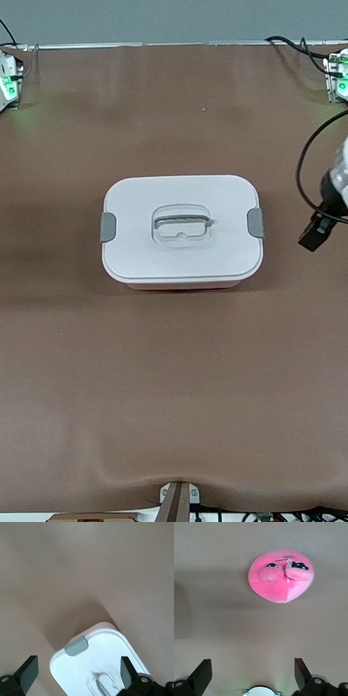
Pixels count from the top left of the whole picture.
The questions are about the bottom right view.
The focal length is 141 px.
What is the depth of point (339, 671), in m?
0.605
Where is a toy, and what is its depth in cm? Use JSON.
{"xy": [280, 576], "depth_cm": 30.7}
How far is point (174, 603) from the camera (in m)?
0.547
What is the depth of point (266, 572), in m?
0.308
